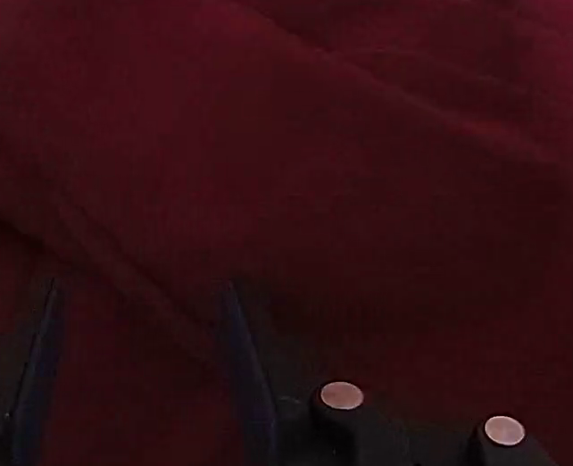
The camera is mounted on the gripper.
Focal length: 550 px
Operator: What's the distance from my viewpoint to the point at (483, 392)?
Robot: approx. 4.6 in
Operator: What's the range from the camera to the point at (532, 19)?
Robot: approx. 6.7 in
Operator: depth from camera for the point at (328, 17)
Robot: approx. 7.0 in
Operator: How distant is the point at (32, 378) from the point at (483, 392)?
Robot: approx. 3.7 in
